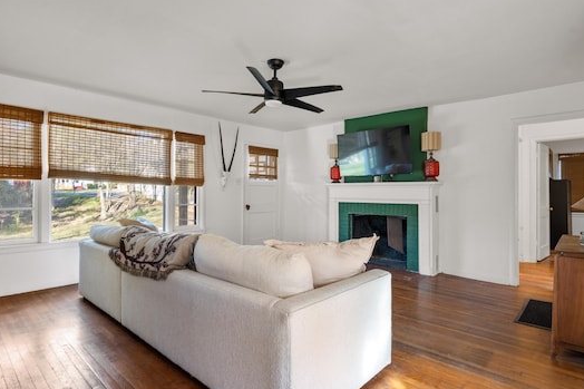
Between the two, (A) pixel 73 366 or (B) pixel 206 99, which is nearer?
(A) pixel 73 366

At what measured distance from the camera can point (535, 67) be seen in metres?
3.34

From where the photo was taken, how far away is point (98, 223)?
13.8 ft

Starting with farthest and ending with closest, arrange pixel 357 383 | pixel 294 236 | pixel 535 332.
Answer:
pixel 294 236 → pixel 535 332 → pixel 357 383

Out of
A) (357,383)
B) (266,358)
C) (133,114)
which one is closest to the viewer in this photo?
(266,358)

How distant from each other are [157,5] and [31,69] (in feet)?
6.80

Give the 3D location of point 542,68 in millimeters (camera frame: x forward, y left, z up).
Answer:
(3369, -2455, 1243)

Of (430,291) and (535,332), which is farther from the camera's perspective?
(430,291)

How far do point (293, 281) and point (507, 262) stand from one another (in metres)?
3.71

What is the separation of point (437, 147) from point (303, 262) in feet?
11.8

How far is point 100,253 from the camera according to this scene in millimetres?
2926

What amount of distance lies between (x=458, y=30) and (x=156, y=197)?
415 centimetres

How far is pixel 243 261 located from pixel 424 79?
2.99 meters

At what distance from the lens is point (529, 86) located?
3.93 metres

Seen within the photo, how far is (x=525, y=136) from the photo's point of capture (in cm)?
539

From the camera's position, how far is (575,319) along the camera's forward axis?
2.34 meters

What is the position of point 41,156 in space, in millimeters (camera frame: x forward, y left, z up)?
(3666, 2853, 433)

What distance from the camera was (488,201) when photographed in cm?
439

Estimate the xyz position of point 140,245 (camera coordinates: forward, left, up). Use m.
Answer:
(2.45, 1.14, -0.38)

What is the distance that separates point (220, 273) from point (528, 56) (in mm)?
3255

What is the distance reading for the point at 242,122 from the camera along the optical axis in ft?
18.8

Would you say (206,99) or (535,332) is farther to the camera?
(206,99)

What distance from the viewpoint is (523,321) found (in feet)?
9.99
